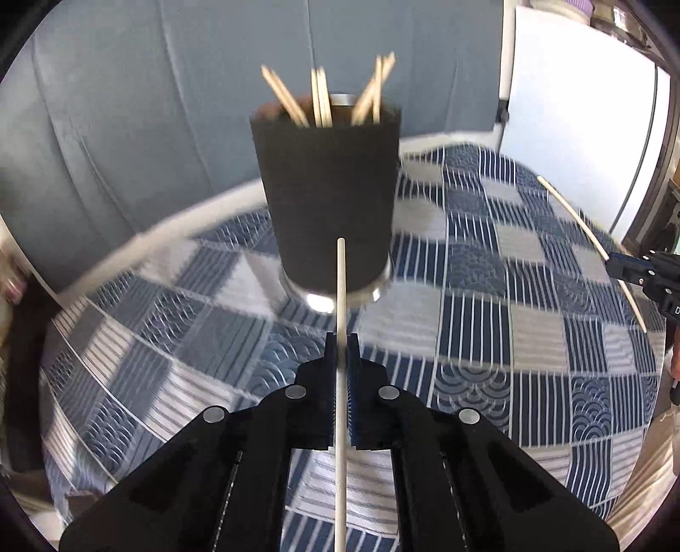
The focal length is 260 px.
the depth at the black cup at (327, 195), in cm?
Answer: Maybe 15.9 cm.
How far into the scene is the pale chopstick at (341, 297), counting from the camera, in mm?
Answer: Estimated at 146 mm.
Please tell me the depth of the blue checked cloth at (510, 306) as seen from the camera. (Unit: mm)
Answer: 227 mm or so.
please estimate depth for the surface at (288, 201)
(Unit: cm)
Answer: It's about 16.9 cm away.
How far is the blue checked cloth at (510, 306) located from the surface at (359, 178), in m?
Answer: approx 0.201 m
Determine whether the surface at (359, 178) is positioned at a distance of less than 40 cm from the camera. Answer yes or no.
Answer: Yes
